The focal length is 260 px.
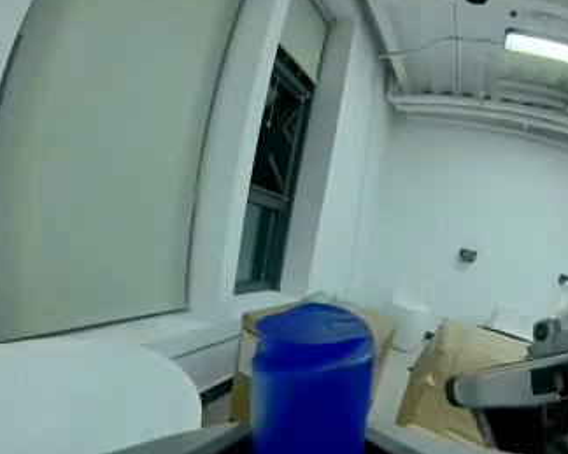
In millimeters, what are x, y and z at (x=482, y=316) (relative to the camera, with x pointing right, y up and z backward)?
(2173, -876, -2325)

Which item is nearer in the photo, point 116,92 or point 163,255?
point 116,92

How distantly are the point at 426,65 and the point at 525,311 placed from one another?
9.274 ft

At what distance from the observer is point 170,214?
3.608 feet

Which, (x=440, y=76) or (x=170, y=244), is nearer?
(x=170, y=244)

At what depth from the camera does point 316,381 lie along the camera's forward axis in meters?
0.06

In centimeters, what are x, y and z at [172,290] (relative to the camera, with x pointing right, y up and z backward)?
(-51.0, -27.1, -113.4)

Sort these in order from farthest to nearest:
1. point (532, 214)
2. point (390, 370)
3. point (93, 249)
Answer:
point (532, 214)
point (390, 370)
point (93, 249)

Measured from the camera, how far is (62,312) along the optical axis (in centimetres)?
72.7

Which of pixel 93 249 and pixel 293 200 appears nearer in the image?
pixel 93 249

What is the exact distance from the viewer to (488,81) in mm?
2341

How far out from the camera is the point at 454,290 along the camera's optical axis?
2531 millimetres

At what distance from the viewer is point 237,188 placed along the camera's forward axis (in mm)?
1136

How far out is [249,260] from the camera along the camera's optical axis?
1.95m

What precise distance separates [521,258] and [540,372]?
3131 mm

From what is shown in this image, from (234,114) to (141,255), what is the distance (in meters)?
0.70

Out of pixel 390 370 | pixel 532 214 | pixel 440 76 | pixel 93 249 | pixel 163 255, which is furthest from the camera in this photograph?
pixel 440 76

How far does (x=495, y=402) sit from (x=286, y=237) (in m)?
1.84

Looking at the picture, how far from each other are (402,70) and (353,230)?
5.743 feet

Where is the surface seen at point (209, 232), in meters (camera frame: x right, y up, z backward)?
(-0.326, -0.017, -1.155)

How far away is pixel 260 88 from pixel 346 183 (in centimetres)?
117.9

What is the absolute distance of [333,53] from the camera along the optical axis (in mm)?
1942

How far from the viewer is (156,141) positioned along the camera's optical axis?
39.68 inches
